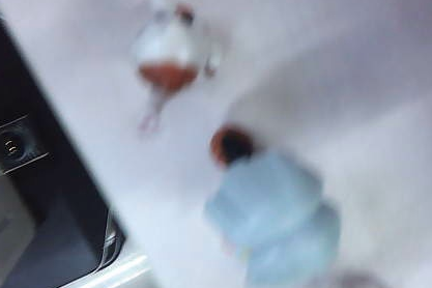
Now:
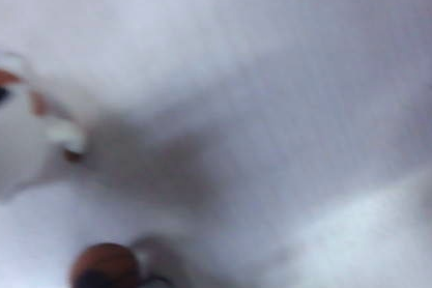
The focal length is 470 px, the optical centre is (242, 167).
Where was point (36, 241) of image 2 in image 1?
[180, 130]
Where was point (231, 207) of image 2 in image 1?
[305, 115]
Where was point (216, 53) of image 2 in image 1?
[303, 11]
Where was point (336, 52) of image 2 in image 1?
[377, 14]
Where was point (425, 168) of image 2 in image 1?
out of view
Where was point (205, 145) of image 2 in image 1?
[292, 71]
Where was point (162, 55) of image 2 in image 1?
[269, 11]
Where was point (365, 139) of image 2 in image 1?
[394, 72]
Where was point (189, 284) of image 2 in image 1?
hidden
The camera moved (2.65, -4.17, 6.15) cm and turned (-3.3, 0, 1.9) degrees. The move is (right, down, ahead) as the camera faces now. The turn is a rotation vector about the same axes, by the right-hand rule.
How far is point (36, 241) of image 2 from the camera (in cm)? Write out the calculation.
Match in image 1: (180, 130)
Lens distortion: small
With the camera's turn undone = (180, 130) rotated by (3.3, 0, -1.9) degrees = (178, 105)
Shift in x = 178 - 36 = 142 px
Pixels from centre = 178 - 242 = -64 px
Depth = (focal length * move right - pixels from centre * move ahead) / shift = (470 * 2.65 - (-64) * 6.15) / 142 = (1245.5 - (-393.6)) / 142 = 1639.1 / 142 = 11.5 cm
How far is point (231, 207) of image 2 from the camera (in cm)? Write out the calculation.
Match in image 1: (305, 115)
Lens distortion: small
With the camera's turn undone = (305, 115) rotated by (3.3, 0, -1.9) degrees = (303, 85)
Shift in y = 85 - 207 = -122 px
Pixels from centre = 85 - 167 = -82 px
Depth = (focal length * move down - pixels from centre * move ahead) / shift = (470 * (-4.17) - (-82) * 6.15) / (-122) = (-1959.9 - (-504.3)) / (-122) = -1455.6 / (-122) = 11.9 cm
